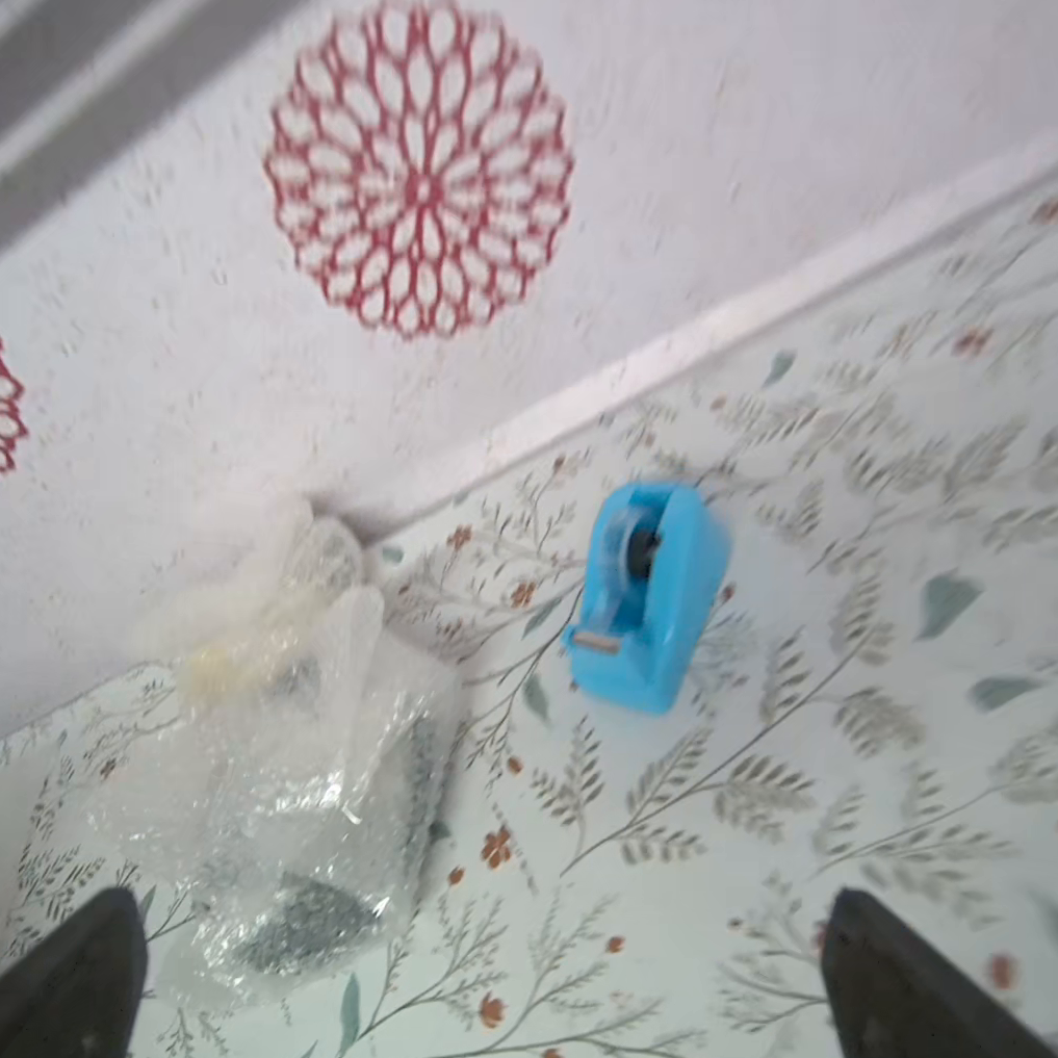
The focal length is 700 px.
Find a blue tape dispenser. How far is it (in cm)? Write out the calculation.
Pixel: (655, 568)
Endpoints: (610, 699), (681, 484)
Span in pixels = √((681 − 610)² + (699 − 484)²) = 226 px
Physical span ≈ 10.2 cm
Distance = focal length × physical span / span in pixels = 700 × 10.2 / 226 = 31.6 cm
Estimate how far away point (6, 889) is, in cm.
50.8
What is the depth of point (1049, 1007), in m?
0.208
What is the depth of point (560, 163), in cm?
39.9
